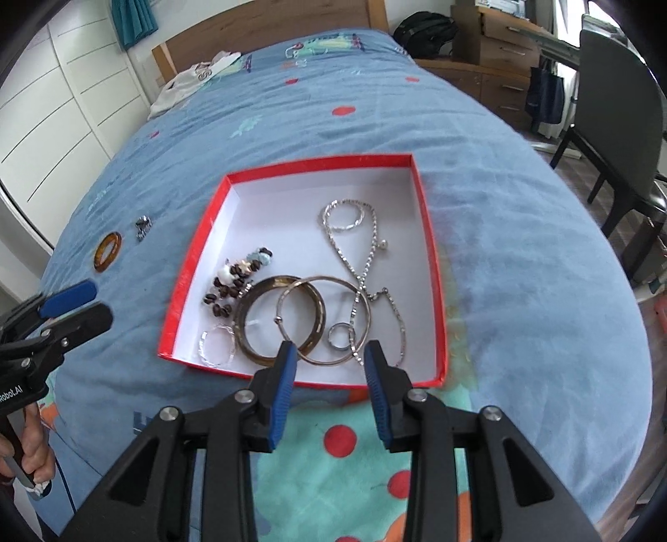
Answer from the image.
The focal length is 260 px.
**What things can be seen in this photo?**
There is a bed with a blue patterned cover, a red-edged white box holding bangles, a chain and other jewelry, two small items lying outside the box, a white cloth, a black bag, wooden drawers, a gray chair, black and blue grippers, and part of a person's hand.

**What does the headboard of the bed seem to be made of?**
Brown wood

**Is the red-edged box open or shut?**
The red-edged box is open.

**Can you tell me whether the spot at pixel column 177, row 96 or the blue patterned quilt at column 521, row 250 is closer to the camera?**
blue patterned quilt at column 521, row 250

